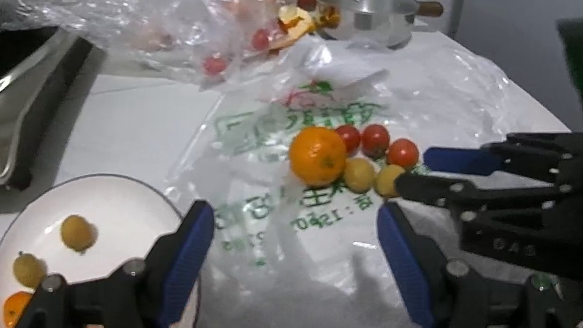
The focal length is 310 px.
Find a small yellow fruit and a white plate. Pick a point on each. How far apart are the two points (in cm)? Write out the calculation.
Small yellow fruit: at (384, 182), depth ≈ 22.2 cm
White plate: at (127, 214), depth ≈ 19.5 cm
Difference in the image plane ≈ 19.3 cm
Depth difference = 22.2 − 19.5 = 2.7 cm
Distance = √(difference in the image plane² + depth difference²) = √(19.3² + 2.7²) = 19.5 cm
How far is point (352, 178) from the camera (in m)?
0.23
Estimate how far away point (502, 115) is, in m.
0.25
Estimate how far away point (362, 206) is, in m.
0.22
